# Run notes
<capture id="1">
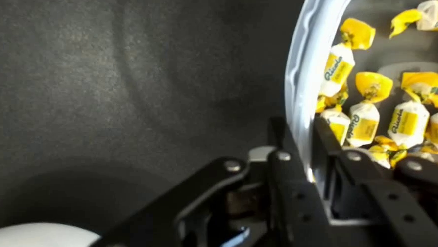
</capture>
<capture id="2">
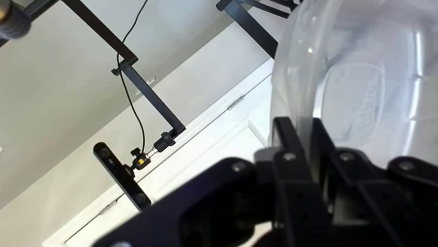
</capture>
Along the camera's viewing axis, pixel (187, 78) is 66 inches out.
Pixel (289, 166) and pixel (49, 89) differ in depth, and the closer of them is pixel (289, 166).
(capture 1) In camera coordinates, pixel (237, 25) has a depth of 8 inches.
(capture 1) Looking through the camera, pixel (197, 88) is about 8 inches away.
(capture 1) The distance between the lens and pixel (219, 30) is 8 inches.
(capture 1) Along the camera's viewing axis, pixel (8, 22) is 8 inches out.
